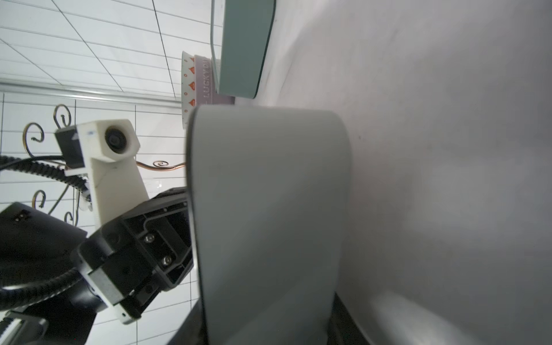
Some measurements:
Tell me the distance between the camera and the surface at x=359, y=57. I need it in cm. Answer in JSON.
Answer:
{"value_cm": 8.0}
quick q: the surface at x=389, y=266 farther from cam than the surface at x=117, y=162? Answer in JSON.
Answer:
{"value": false}
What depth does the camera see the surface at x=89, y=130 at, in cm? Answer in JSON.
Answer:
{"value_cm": 14.2}
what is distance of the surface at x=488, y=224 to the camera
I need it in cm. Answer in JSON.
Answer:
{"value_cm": 4.6}
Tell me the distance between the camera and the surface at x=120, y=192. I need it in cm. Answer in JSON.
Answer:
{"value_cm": 16.2}
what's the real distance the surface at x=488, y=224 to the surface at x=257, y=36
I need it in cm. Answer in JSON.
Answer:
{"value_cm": 19.3}
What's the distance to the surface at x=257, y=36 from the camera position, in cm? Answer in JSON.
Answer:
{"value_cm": 17.7}
